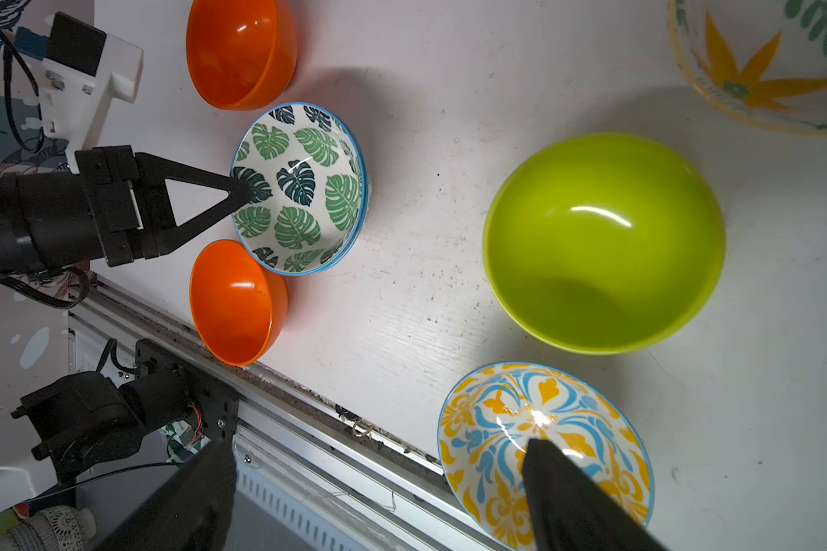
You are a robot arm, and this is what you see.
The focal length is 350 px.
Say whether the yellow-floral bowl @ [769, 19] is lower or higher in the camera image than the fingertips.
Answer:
Higher.
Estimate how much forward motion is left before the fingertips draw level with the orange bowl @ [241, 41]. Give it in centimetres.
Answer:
31.8 centimetres.
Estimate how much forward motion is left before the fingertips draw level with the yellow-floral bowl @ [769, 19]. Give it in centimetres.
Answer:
16.1 centimetres.
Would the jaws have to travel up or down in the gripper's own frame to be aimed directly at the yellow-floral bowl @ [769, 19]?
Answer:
Up.
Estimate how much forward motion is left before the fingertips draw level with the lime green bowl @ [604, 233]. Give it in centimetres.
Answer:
14.3 centimetres.
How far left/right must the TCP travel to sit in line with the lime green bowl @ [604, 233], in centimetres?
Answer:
Right by 14.3 centimetres.
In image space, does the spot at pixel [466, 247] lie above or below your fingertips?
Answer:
Above.
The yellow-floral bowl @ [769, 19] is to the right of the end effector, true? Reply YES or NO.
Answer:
YES.
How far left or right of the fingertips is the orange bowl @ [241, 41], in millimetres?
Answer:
Left by 132 millimetres.
